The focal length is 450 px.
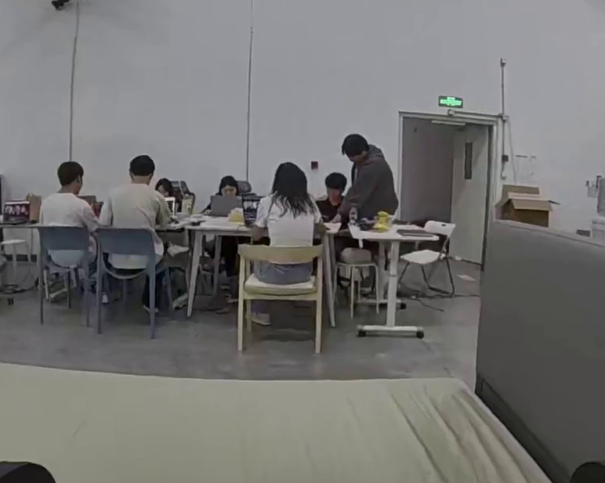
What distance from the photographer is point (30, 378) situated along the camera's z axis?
4.022 ft

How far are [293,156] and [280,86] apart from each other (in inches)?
38.87

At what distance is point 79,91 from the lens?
5716 mm

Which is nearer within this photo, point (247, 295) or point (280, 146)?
point (247, 295)

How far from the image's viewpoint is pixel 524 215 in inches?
220.88

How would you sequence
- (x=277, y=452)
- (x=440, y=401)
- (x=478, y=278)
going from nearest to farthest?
(x=277, y=452) → (x=440, y=401) → (x=478, y=278)

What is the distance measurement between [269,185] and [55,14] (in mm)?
4268

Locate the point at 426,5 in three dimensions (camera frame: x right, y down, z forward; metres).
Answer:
(1.772, -3.435, 5.739)

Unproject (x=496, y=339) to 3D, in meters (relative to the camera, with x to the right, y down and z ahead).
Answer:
(0.537, 0.268, 1.142)

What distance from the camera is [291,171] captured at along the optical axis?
119.22 inches

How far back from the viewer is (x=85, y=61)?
5669 mm

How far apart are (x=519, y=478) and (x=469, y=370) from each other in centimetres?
189.6

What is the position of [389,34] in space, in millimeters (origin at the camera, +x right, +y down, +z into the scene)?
(1199, -2912, 5784)

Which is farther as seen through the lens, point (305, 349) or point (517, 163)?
point (517, 163)

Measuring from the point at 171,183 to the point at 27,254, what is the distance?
264.7 cm

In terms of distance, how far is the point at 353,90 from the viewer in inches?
231.24

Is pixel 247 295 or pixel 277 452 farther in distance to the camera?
pixel 247 295

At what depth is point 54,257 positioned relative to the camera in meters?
3.26

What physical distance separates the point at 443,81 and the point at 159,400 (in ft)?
19.58

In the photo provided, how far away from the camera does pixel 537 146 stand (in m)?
6.07

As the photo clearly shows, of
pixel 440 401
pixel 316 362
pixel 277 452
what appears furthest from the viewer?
pixel 316 362

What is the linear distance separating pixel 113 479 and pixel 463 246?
6.72 meters

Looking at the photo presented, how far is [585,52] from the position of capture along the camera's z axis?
5883 millimetres
